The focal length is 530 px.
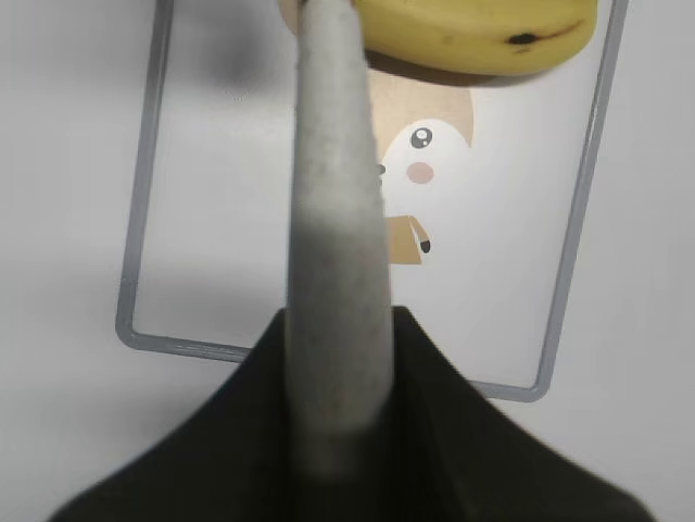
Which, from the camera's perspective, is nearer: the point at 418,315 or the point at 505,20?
the point at 505,20

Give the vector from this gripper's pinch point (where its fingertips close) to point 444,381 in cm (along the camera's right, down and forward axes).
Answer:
(1.7, -0.3, -3.4)

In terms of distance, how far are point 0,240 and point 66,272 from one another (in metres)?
0.034

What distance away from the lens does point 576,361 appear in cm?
28.7

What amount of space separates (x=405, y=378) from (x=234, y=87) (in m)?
0.204

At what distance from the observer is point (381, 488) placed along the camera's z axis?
3.31 inches

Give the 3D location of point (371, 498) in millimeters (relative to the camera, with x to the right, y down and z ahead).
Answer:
(3, 40, 83)

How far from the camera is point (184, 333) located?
0.878ft

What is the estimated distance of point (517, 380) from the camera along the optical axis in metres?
0.281

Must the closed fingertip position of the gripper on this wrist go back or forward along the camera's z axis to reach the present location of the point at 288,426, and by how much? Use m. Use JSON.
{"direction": "back", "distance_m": 0.030}

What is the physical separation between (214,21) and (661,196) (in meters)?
0.241

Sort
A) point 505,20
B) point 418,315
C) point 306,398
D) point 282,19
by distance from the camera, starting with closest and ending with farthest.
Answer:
point 306,398, point 505,20, point 282,19, point 418,315

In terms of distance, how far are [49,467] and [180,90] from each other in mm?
203

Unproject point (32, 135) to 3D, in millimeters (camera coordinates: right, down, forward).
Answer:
(-151, -50, 256)

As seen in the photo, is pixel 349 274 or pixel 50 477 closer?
pixel 349 274

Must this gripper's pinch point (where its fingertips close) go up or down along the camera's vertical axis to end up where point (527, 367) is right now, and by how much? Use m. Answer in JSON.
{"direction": "down", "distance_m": 0.041}

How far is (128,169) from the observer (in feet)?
0.855

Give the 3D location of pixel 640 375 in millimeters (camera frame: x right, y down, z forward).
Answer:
(157, 73, 291)

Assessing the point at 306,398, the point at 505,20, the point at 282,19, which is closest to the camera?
the point at 306,398

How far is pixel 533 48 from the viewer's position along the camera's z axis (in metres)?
0.235

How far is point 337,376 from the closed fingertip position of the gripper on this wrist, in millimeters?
38

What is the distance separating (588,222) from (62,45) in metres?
0.272

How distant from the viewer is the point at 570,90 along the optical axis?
0.267 m

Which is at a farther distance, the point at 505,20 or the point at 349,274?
the point at 505,20

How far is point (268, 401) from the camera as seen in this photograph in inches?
3.19

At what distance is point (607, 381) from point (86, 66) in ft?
1.015

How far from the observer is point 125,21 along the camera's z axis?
25.3 cm
